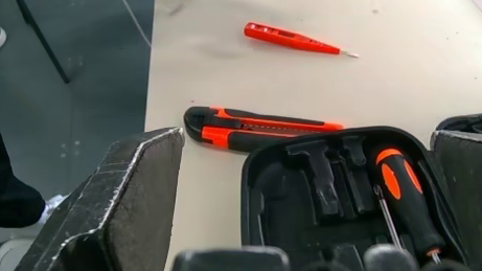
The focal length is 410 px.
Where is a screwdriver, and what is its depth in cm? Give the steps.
Pixel: (406, 200)
Edges: (385, 149), (428, 257)
Size in pixels = √((428 − 385)² + (257 − 149)²) = 116 px
Physical size ≈ 8.3 cm
Depth = focal length × physical size ÷ size in pixels = 410 × 8.3 ÷ 116 = 29.3 cm
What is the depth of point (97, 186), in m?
0.064
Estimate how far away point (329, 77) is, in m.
0.376
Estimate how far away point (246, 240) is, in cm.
25.5
